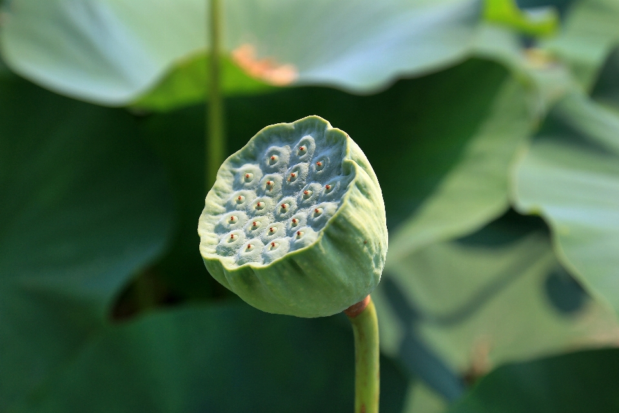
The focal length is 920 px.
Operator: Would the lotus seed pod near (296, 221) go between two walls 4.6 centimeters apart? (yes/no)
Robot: no
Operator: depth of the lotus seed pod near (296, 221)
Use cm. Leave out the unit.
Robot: 40.8
